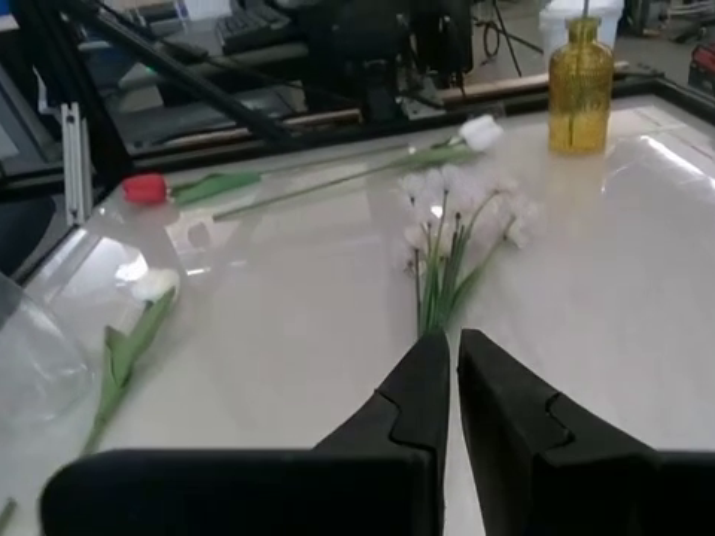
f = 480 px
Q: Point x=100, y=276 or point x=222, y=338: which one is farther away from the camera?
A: Point x=100, y=276.
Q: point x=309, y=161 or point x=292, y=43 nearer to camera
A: Point x=309, y=161.
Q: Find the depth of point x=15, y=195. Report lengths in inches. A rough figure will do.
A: 27 inches.
